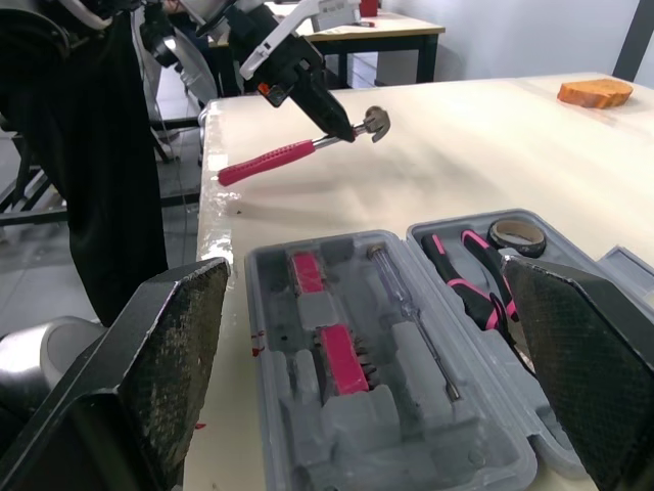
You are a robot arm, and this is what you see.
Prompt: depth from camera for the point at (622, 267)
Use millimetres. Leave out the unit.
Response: 272

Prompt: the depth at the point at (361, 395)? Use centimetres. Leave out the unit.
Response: 20.7

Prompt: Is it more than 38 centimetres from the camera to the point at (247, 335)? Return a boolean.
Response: False

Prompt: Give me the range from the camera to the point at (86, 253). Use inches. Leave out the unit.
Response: 34.4

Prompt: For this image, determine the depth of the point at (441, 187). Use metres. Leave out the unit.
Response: 0.409

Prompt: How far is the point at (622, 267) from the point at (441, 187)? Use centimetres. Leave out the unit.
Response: 17.9

